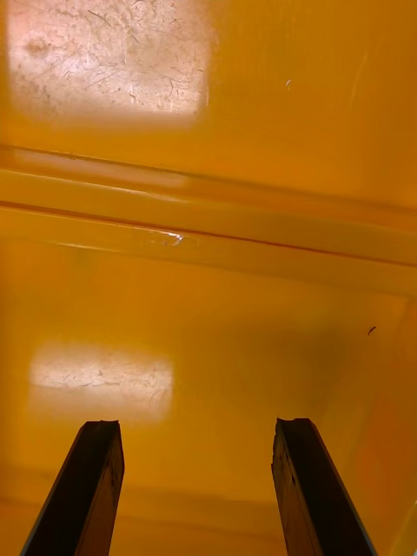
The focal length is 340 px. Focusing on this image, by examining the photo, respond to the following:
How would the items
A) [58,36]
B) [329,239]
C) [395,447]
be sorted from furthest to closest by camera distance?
[395,447] → [58,36] → [329,239]

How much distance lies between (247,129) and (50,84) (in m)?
0.117

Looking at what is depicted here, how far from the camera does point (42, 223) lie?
0.519ft

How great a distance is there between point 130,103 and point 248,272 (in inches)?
4.82

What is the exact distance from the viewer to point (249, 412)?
26.3cm

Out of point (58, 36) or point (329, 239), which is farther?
point (58, 36)

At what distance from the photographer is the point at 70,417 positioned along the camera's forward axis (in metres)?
0.273

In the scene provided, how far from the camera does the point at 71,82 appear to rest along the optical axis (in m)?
0.196

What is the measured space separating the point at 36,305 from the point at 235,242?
0.537ft

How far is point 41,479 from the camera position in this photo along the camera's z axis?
0.977 ft

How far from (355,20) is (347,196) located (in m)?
0.093

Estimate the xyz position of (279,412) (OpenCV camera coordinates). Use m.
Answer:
(0.061, 0.110, 0.262)

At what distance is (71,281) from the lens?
23.6 centimetres

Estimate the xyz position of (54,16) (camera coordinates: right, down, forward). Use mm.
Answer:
(-80, -139, 186)

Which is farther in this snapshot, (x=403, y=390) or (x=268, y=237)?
(x=403, y=390)

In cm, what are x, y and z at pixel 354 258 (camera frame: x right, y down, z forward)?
(7.0, -0.5, 15.5)

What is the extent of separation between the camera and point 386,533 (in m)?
0.226

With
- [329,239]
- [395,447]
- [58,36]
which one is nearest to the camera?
[329,239]

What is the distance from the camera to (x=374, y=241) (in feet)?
0.498

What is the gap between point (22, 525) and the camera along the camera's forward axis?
30.4 centimetres

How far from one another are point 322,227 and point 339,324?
4.35 inches

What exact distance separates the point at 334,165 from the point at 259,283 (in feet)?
0.284
